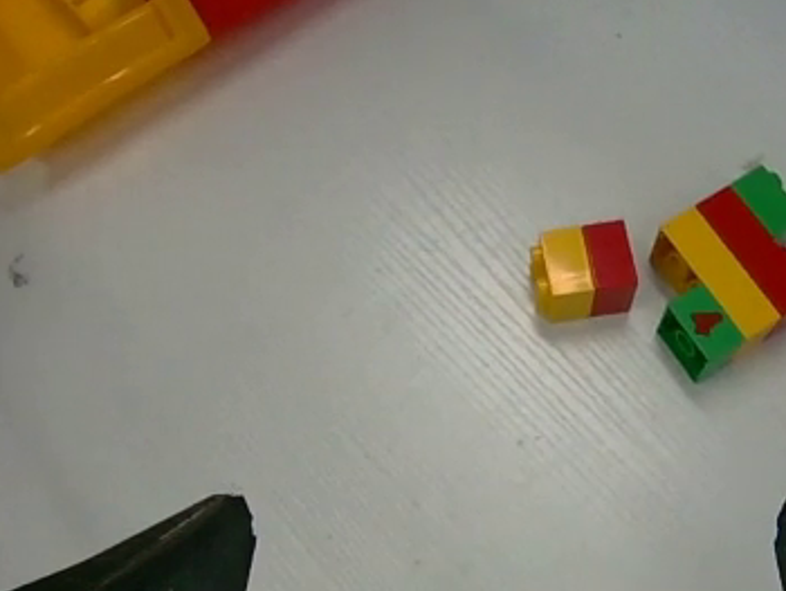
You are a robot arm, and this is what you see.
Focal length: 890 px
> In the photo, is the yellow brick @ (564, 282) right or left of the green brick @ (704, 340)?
left
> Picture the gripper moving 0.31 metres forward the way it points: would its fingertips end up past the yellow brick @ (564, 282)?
yes
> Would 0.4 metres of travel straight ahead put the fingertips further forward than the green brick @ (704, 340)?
yes
